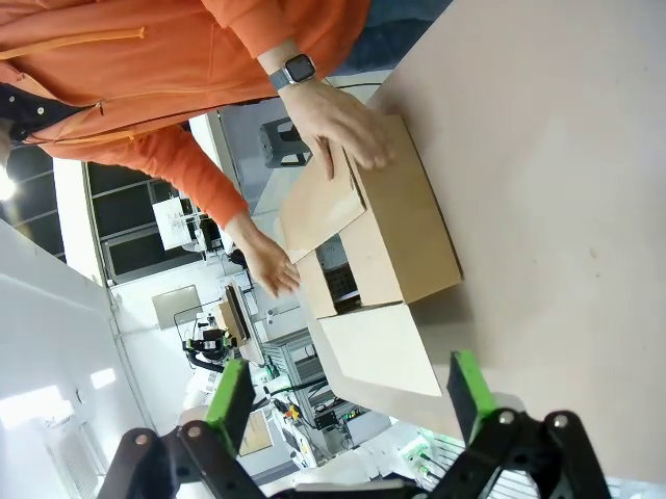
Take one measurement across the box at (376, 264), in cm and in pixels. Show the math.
True span ≈ 34.8 cm
Edges: (331, 153), (430, 394)
Apparent span = sqrt((430 - 331)^2 + (394 - 153)^2) = 261 px
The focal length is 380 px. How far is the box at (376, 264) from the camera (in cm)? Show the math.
Distance from the camera = focal length * true span / apparent span = 380 * 34.8 / 261 = 50.7 cm
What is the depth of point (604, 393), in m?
0.32
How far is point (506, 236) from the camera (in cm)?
40.3
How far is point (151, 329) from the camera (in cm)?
531.3
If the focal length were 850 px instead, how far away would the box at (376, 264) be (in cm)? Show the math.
Distance from the camera = focal length * true span / apparent span = 850 * 34.8 / 261 = 113.3 cm
